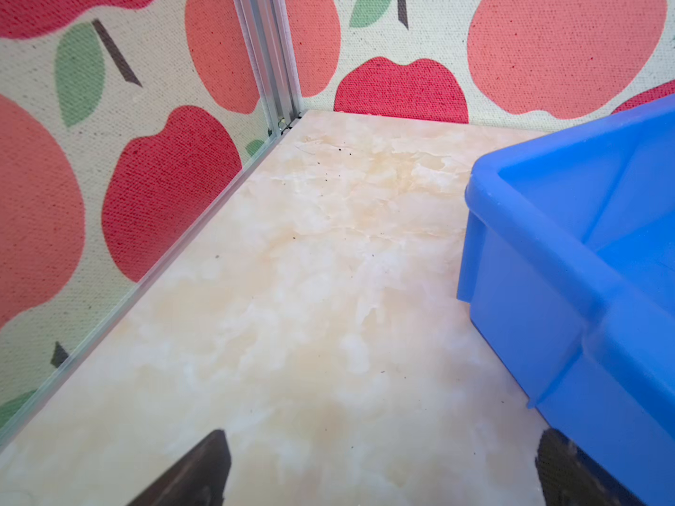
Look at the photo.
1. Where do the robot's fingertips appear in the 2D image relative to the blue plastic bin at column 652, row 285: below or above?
below
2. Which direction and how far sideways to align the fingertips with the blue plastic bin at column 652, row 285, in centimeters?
17.6cm to the right
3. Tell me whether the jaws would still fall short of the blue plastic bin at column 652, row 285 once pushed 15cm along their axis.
no
